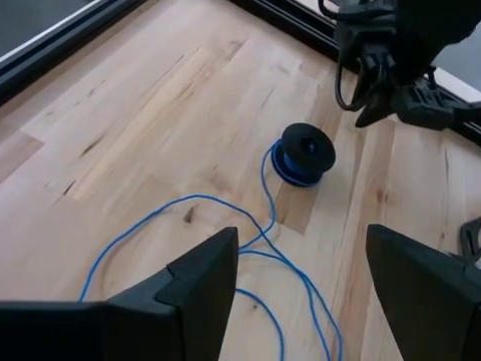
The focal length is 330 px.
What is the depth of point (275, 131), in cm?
40.6
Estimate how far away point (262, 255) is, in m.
0.317
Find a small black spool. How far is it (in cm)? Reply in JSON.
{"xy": [304, 155], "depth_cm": 35.6}
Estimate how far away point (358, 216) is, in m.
0.384
